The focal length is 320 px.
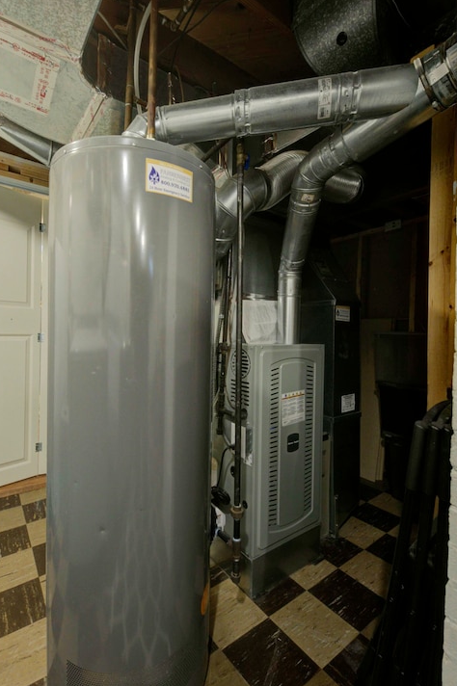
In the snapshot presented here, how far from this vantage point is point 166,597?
3.00 ft

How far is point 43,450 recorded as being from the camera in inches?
95.4

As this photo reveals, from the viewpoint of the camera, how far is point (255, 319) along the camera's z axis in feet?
6.88

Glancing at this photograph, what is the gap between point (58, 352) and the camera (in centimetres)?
85

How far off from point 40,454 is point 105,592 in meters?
1.96

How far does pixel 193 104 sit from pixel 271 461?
157 cm

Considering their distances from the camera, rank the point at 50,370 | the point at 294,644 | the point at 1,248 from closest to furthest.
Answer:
the point at 50,370 → the point at 294,644 → the point at 1,248

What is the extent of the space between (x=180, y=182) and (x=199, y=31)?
1235 mm

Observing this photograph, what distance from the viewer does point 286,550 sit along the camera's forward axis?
1696 millimetres

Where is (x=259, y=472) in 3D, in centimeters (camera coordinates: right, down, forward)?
(14, 61, 156)

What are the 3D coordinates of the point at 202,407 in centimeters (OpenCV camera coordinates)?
(-9, 19, 97)

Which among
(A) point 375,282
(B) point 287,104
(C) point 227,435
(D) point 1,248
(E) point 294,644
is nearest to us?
(B) point 287,104

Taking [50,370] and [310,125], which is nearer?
[50,370]

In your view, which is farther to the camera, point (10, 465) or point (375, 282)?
point (375, 282)

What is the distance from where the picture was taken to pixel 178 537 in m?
0.93

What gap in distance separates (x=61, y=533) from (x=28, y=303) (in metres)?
2.00

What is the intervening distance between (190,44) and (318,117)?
0.99 m

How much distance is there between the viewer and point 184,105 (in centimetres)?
114

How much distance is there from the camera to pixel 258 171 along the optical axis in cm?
165

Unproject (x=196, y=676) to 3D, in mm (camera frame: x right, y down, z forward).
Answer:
(-113, 1068, 1051)

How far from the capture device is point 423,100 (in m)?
1.13

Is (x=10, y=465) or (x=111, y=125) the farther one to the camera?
(x=10, y=465)

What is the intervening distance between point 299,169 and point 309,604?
2.08 meters
